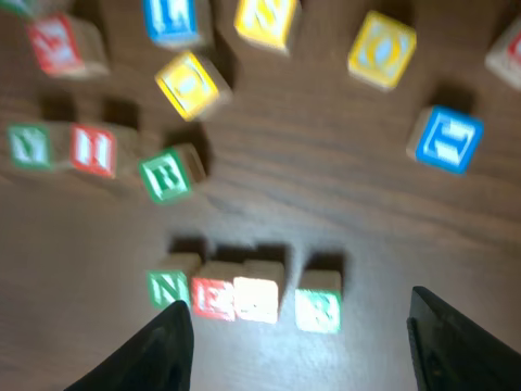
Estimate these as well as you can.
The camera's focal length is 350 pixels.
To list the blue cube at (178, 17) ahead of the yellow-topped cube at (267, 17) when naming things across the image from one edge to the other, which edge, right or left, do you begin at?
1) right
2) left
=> 2) left
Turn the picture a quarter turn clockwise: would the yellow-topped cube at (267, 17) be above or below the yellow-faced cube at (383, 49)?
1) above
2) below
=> 1) above
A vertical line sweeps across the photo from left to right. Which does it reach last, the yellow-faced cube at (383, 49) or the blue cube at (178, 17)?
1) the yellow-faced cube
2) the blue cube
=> 1) the yellow-faced cube
